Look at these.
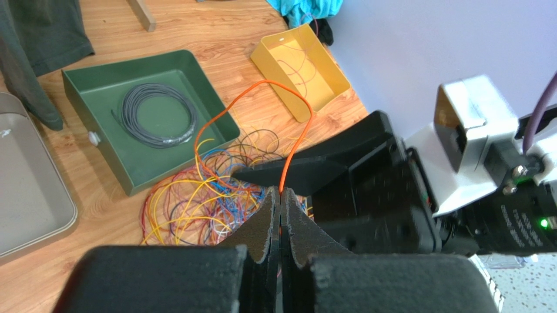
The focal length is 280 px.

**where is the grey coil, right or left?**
left

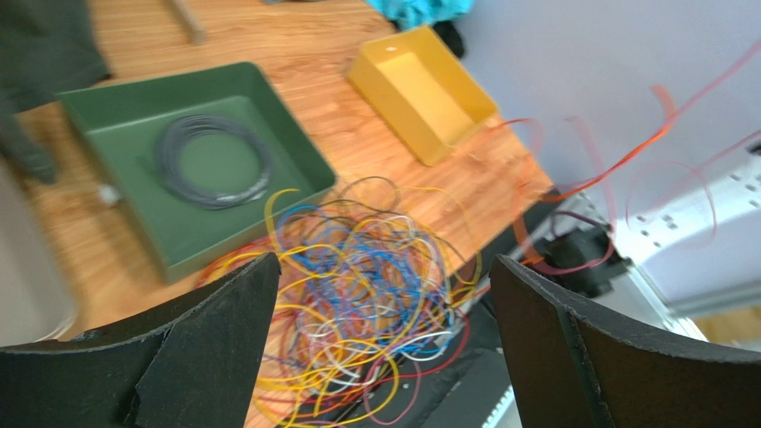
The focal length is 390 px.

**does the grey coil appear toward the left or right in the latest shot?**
left

